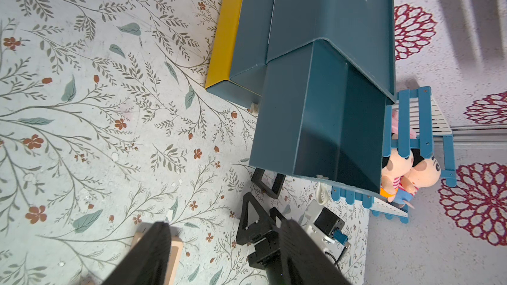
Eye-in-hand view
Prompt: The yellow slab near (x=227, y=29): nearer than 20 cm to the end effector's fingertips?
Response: no

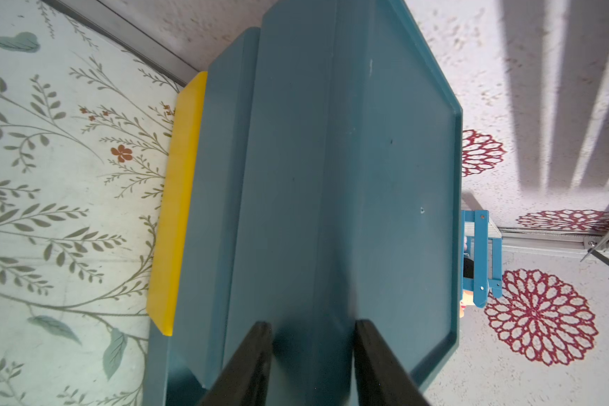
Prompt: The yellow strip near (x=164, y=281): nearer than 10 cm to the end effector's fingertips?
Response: no

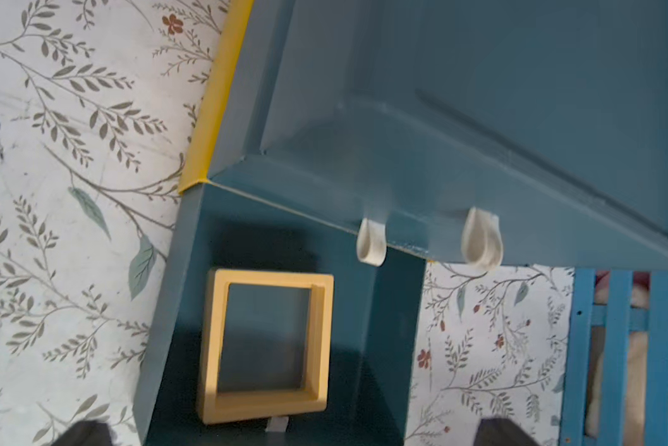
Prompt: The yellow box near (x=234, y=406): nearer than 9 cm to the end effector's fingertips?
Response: no

